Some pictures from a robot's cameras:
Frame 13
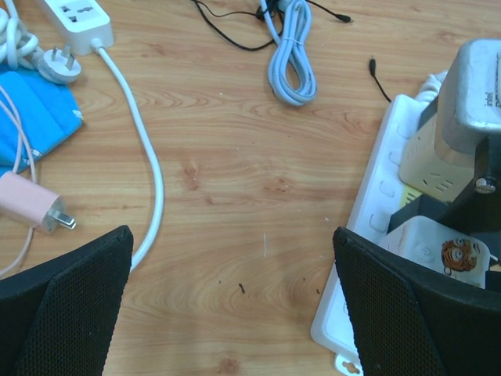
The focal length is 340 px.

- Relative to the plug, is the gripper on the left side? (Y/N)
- N
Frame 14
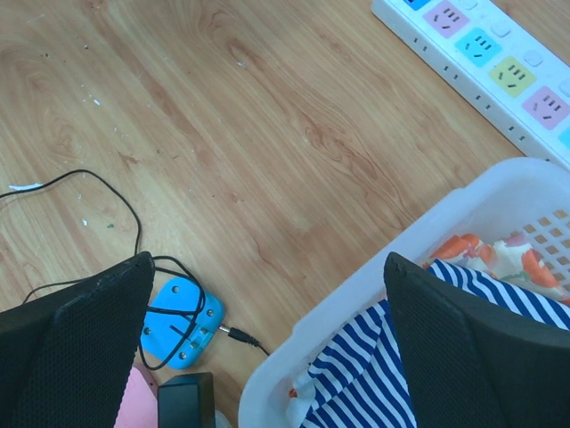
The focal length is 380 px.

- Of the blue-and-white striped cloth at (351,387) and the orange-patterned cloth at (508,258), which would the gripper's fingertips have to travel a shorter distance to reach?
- the blue-and-white striped cloth
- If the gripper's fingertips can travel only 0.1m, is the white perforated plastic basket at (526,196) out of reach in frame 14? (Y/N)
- Y
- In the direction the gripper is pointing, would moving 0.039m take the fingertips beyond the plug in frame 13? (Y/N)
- N
